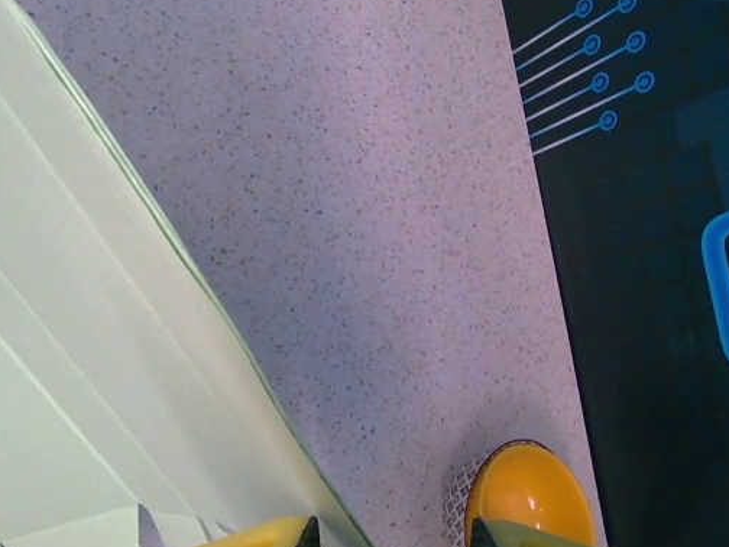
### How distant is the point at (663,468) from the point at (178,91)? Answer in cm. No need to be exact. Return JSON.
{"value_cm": 51}

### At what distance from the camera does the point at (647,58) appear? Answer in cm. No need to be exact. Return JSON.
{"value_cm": 48}

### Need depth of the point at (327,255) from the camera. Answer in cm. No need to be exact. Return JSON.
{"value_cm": 43}

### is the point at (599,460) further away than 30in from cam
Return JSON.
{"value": false}

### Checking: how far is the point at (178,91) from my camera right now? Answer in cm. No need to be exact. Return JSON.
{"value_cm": 38}

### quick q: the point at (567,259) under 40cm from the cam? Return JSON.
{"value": false}

